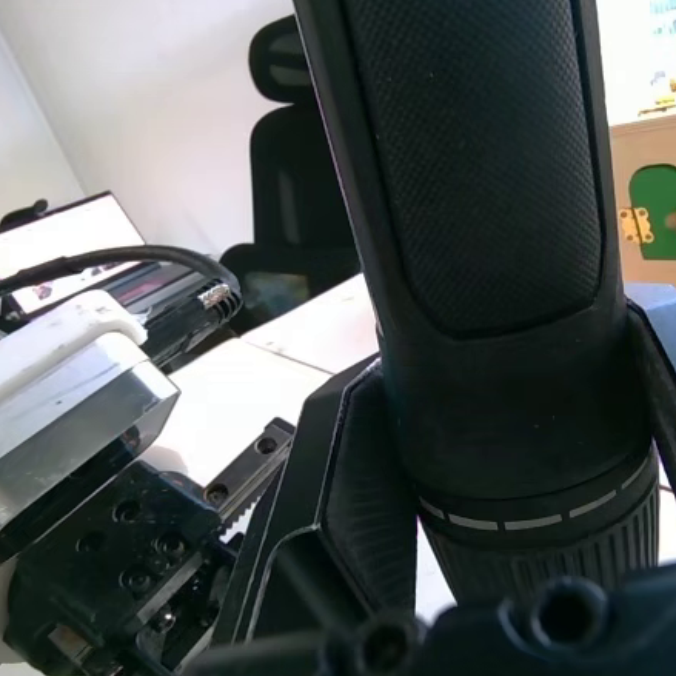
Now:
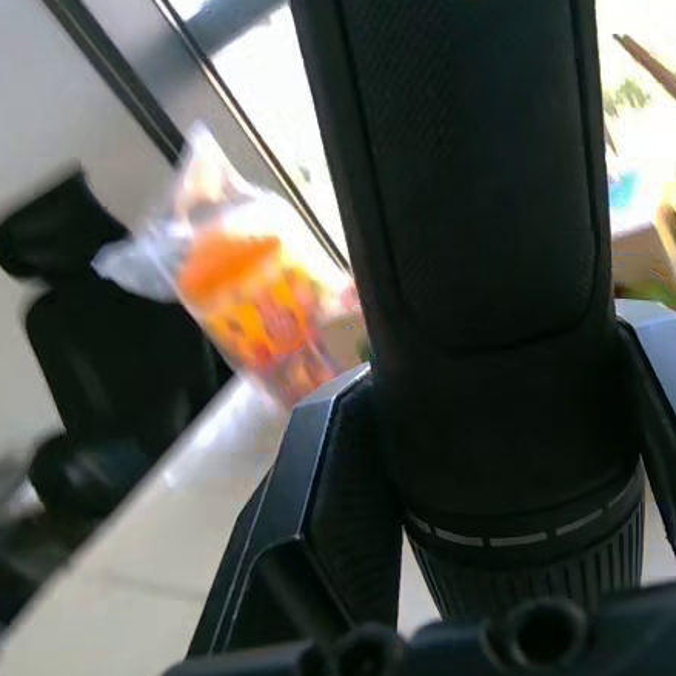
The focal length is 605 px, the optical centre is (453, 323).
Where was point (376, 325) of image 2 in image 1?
on the gripper
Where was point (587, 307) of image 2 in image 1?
on the gripper
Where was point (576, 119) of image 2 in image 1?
on the gripper
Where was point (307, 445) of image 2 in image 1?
on the gripper
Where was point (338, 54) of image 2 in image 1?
on the gripper
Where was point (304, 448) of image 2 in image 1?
on the gripper
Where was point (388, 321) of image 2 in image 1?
on the gripper
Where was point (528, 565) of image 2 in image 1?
on the gripper
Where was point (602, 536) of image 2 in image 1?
on the gripper
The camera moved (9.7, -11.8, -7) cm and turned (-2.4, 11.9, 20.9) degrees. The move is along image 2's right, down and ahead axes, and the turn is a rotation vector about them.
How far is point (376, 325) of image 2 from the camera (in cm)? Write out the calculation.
Match in image 1: it moves with the camera, so can't triangulate
Estimated depth ≈ 7.5 cm
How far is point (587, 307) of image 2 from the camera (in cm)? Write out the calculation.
Match in image 1: it moves with the camera, so can't triangulate
Estimated depth ≈ 7.2 cm
